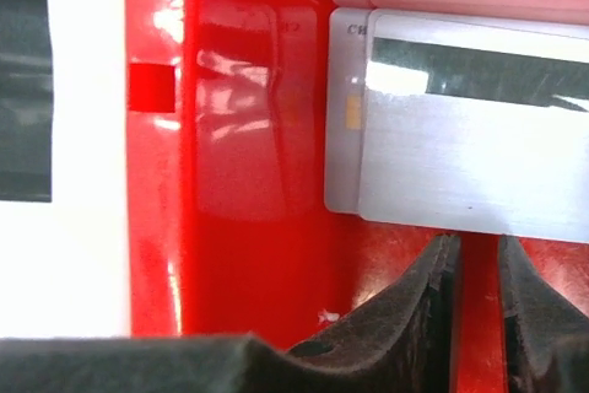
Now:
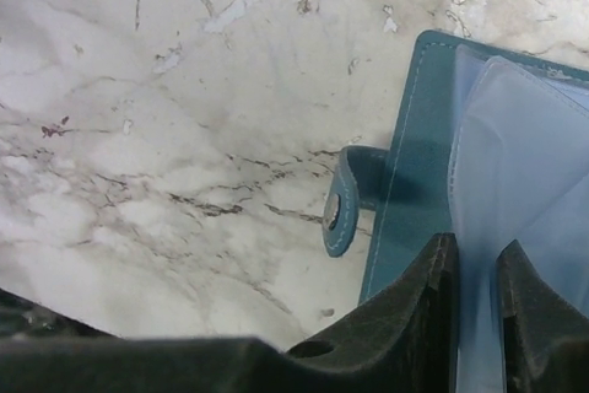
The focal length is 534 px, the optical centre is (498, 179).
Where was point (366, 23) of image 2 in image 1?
out of view
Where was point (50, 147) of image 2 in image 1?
out of view
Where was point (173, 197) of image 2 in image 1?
out of view
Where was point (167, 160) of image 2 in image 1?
out of view
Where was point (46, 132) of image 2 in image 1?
out of view
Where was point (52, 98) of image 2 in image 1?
out of view
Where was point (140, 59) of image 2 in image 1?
out of view
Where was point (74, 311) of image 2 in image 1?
out of view
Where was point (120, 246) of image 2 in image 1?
out of view
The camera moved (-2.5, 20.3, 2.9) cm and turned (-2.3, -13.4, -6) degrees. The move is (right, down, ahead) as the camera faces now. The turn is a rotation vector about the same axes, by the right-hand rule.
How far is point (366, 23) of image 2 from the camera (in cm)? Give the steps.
Same point in image 1: out of view, so can't triangulate
Depth by eye: about 17.1 cm
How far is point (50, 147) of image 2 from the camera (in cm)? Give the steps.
Same point in image 1: out of view, so can't triangulate
Depth by eye: about 20.4 cm
